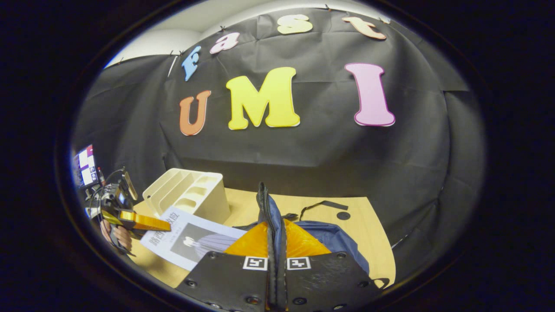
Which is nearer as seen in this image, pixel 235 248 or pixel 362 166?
pixel 235 248

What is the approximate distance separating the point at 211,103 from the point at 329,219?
856 mm

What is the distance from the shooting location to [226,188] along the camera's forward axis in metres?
0.779

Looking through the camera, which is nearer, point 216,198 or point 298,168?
point 216,198

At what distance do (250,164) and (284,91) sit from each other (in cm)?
39.7

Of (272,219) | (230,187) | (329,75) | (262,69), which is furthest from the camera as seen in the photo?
(230,187)

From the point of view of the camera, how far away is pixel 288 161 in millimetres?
576

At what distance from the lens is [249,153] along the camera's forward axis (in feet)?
2.105

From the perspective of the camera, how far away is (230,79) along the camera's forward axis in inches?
22.60

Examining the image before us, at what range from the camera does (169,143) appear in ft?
2.948

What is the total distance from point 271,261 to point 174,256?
15.7 cm

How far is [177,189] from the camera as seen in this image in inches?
17.97

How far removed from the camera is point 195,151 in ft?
2.591

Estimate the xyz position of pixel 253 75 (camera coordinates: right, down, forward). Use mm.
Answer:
(-103, -495, 524)

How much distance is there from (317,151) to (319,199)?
25.2 centimetres

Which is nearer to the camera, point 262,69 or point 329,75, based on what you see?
point 329,75

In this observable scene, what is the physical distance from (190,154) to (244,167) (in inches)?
17.62

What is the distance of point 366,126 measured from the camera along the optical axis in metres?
0.409

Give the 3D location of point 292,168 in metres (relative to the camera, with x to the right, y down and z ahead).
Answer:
(0.070, -0.003, 0.581)

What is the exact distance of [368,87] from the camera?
34.9 cm

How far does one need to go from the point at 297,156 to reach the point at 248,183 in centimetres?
30.0

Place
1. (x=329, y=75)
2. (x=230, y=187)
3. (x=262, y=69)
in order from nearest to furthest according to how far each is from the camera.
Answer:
(x=329, y=75) < (x=262, y=69) < (x=230, y=187)

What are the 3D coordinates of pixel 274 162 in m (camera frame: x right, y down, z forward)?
(-0.001, -0.032, 0.602)
